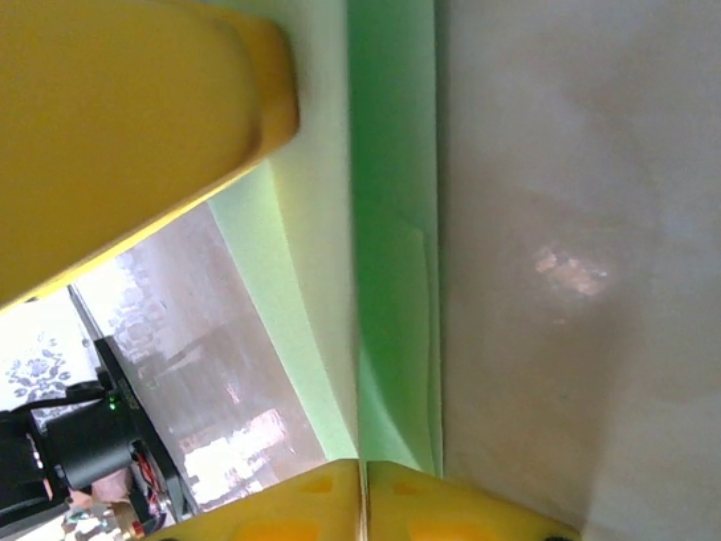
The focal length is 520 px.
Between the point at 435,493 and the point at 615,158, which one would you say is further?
the point at 435,493

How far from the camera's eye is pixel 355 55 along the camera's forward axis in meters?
0.064

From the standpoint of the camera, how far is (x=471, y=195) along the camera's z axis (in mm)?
61

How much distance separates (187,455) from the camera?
0.305 meters

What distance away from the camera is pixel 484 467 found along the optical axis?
0.075m

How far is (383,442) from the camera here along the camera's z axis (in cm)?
9.1

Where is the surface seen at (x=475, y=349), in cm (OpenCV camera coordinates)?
(1.5, 1.0, 6.8)

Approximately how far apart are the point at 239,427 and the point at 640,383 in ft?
0.518

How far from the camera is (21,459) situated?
38.5 centimetres

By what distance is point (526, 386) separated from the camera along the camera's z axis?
0.063 m

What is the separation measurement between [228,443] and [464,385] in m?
0.158

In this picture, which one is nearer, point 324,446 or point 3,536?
point 324,446

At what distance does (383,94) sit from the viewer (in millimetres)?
64

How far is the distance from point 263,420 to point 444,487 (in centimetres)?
9.3

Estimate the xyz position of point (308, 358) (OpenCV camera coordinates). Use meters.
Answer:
(-0.011, 0.019, 0.111)

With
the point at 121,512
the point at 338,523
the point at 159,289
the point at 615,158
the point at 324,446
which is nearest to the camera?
the point at 615,158

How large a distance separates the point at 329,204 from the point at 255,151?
0.071 feet

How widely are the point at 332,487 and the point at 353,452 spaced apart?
29mm

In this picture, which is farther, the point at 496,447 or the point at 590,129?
the point at 496,447

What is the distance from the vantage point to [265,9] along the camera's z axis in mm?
74

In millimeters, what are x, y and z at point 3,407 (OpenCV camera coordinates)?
(-479, 184, 693)

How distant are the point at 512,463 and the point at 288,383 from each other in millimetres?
72

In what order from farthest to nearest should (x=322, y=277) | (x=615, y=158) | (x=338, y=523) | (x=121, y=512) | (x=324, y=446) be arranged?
1. (x=121, y=512)
2. (x=324, y=446)
3. (x=322, y=277)
4. (x=338, y=523)
5. (x=615, y=158)
